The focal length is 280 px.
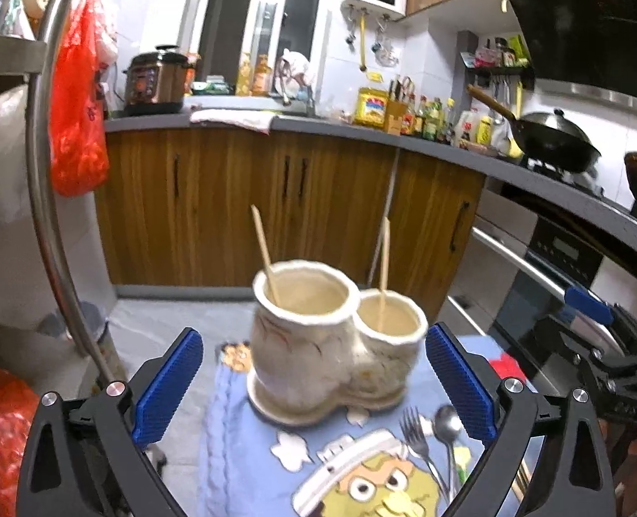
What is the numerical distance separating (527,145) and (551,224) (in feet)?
1.317

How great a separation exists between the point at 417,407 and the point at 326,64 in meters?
1.613

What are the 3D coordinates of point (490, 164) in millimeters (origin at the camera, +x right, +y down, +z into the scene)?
(429, -230, 569)

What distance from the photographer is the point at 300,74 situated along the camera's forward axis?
1118mm

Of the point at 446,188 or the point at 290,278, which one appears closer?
the point at 290,278

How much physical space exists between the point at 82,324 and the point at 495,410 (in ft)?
1.516

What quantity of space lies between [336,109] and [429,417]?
1409 millimetres

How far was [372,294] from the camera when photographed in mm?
295

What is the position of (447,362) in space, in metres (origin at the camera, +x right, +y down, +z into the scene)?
(0.047, 0.039, 0.090)

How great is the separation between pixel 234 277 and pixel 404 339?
101.0 centimetres

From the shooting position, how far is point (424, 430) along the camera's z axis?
0.860 ft

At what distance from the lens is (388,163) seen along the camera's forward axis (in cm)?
106.2

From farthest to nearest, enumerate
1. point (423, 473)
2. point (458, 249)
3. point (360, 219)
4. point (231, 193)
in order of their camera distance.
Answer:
point (360, 219), point (231, 193), point (458, 249), point (423, 473)

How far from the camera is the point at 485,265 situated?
0.639 m

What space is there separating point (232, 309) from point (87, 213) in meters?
0.748

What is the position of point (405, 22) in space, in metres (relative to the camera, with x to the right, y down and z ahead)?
(0.531, -1.412, 1.154)

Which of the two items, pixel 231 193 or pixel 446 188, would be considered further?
pixel 231 193

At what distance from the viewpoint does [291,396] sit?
0.228 meters

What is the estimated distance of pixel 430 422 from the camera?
27.1 centimetres

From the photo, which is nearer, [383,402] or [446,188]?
[383,402]

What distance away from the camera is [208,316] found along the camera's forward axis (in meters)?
1.113

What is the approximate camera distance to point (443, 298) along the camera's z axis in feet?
2.639

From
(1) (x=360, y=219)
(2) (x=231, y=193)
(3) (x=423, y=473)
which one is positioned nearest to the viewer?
(3) (x=423, y=473)
